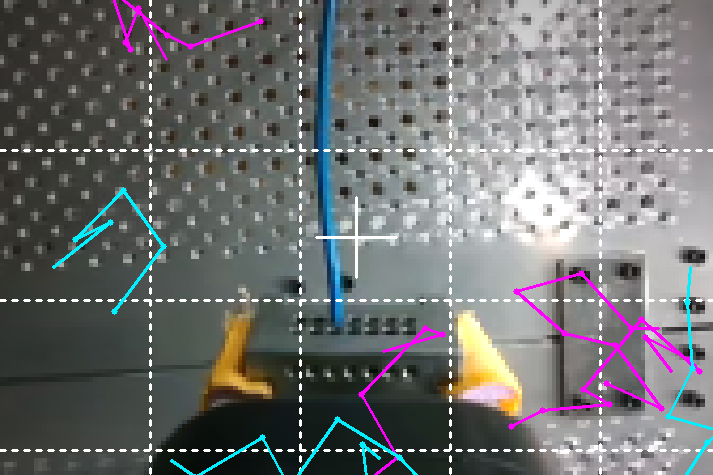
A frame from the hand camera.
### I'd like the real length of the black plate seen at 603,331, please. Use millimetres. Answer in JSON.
{"answer_mm": 98}

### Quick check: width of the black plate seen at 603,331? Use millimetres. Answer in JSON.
{"answer_mm": 51}

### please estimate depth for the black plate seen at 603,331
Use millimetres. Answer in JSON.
{"answer_mm": 362}

